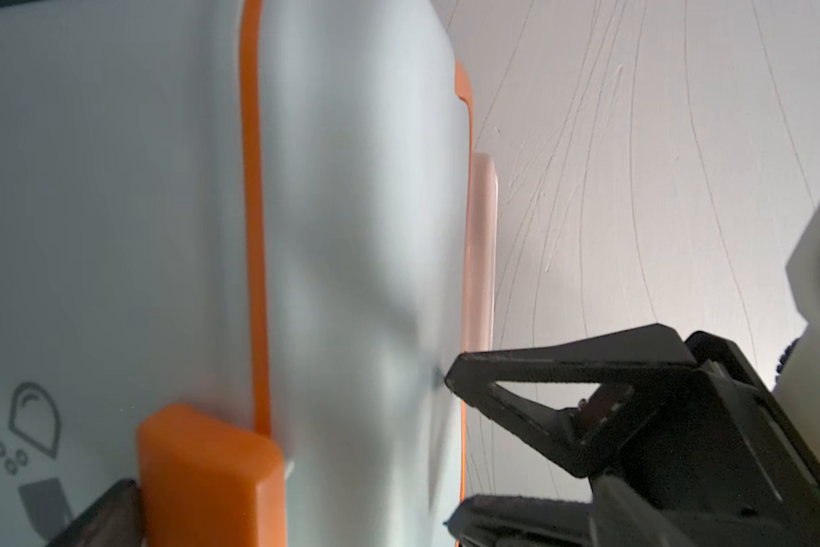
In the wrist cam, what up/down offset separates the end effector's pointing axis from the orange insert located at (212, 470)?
up 0.019 metres
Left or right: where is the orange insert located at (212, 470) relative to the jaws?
left
